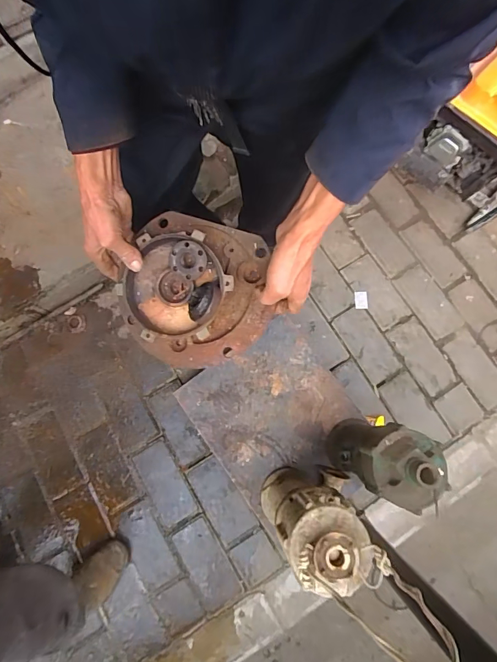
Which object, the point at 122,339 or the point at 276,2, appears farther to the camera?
the point at 122,339

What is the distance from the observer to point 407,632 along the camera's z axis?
142.7 centimetres

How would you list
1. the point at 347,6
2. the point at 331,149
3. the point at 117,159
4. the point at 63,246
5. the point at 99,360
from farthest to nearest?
the point at 99,360
the point at 63,246
the point at 117,159
the point at 331,149
the point at 347,6

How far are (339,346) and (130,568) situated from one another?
0.935 meters

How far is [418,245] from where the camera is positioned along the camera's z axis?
1470 mm

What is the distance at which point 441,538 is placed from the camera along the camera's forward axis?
62.81 inches

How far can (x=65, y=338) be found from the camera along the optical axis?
1294mm

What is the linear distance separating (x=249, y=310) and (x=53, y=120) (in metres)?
1.119

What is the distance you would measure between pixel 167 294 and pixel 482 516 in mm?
1578

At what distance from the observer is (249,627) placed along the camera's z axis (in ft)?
4.142

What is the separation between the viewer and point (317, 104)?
0.543 metres

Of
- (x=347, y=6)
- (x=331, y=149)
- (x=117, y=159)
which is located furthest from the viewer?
(x=117, y=159)

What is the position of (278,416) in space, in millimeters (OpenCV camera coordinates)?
(79, 238, 1206)

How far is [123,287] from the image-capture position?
0.567 metres

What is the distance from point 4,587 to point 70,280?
77.2cm

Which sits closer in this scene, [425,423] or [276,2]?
[276,2]

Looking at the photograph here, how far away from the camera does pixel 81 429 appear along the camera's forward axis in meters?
1.266

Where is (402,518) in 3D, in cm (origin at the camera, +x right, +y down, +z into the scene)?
(45.1, 54.8, 131.6)

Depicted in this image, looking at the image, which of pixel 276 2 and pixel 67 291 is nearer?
pixel 276 2

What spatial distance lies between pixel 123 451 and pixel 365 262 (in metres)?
1.011

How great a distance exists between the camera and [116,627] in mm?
1232

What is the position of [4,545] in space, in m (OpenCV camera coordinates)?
(-0.745, 0.643, 1.232)

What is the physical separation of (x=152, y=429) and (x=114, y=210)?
926 mm
